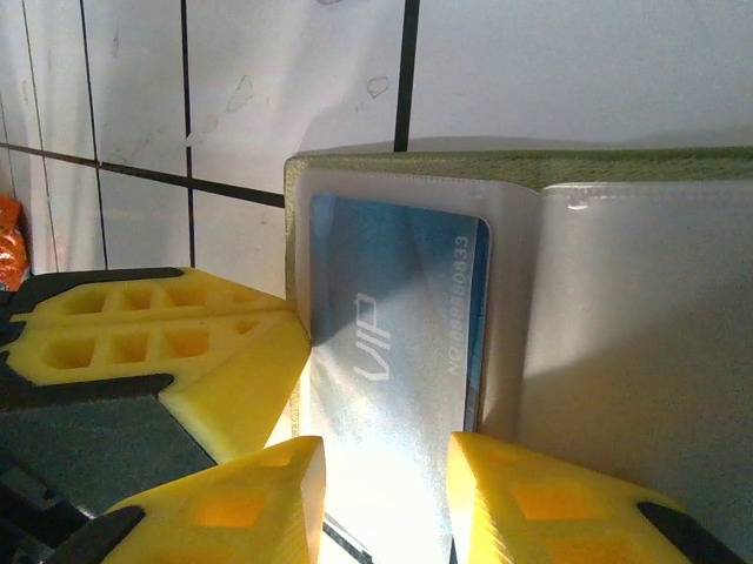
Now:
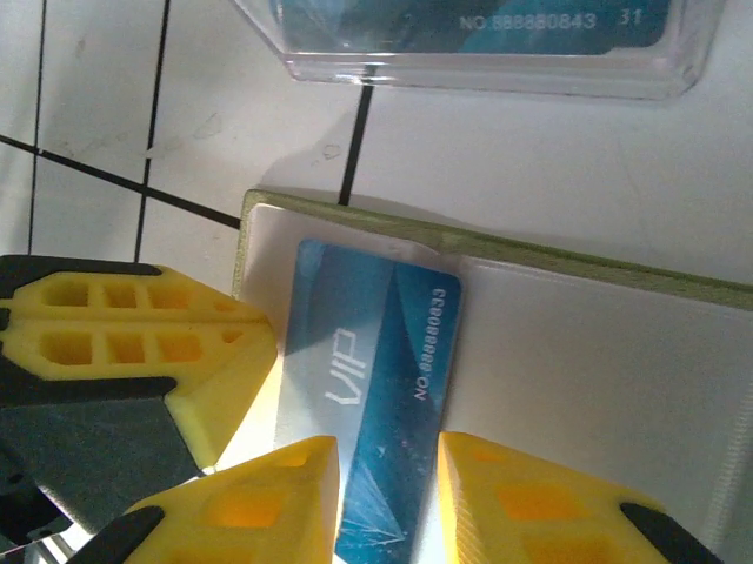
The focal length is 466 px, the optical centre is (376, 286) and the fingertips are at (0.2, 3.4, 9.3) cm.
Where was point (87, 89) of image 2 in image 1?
[127, 87]
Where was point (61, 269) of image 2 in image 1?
[84, 282]
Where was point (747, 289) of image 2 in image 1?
out of view
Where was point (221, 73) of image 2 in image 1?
[244, 25]
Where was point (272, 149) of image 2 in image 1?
[308, 103]
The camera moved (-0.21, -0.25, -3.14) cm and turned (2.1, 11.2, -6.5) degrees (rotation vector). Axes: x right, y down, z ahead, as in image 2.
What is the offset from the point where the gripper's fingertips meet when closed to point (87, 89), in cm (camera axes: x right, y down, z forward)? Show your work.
Match in image 1: (127, 87)
Lens distortion: small
Corrected for the turn = (127, 87) rotated by (-2.1, -11.2, 6.5) degrees = (28, 47)
Shift in x = 28 - 87 = -59 px
Pixels from centre = 28 - 376 = -348 px
Depth = (focal length * move right - pixels from centre * move ahead) / shift = (466 * (-0.21) - (-348) * (-3.14)) / (-59) = (-97.86 - 1092.72) / (-59) = -1190.58 / (-59) = 20.2 cm
Right of the camera ~ -12.7 cm
Down from the camera ~ -8.7 cm
Offset = (right, down, depth) - fingertips = (-12.7, -8.7, 20.2) - (0.2, 3.4, 9.3) = (-12.9, -12.1, 10.9) cm
Between the fingers? no
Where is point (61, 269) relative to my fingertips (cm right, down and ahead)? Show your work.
Match in image 1: (84, 282)
Lens distortion: small
Corrected for the turn = (84, 282) rotated by (-2.1, -11.2, 6.5) degrees = (-60, 256)
Shift in x = -60 - 61 = -121 px
Pixels from centre = -60 - 376 = -436 px
Depth = (focal length * move right - pixels from centre * move ahead) / shift = (466 * (-0.21) - (-436) * (-3.14)) / (-121) = (-97.86 - 1369.04) / (-121) = -1466.9 / (-121) = 12.1 cm
Right of the camera = (x - centre x) * depth / focal length = (61 - 376) * 12.1 / 466 = -8.2 cm
Down from the camera = (y - centre y) * depth / focal length = (269 - 286) * 12.1 / 466 = -0.4 cm
Offset = (right, down, depth) - fingertips = (-8.2, -0.4, 12.1) - (0.2, 3.4, 9.3) = (-8.4, -3.8, 2.8) cm
Between the fingers? no
